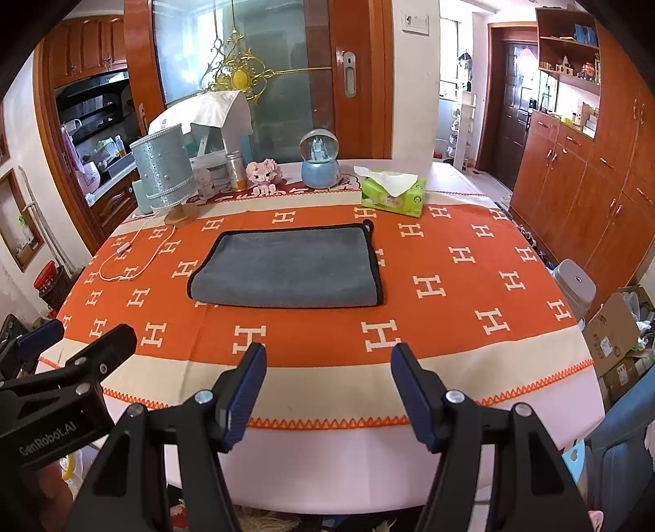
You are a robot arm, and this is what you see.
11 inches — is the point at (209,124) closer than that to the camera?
no

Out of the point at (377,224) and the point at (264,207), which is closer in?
The point at (377,224) is closer.

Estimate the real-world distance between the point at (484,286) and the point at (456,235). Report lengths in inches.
~5.6 inches

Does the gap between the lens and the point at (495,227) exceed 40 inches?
no

